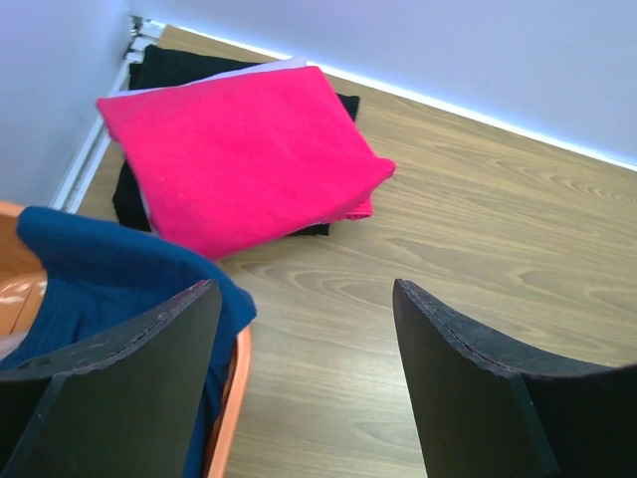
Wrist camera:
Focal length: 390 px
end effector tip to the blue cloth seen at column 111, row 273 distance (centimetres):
22.5
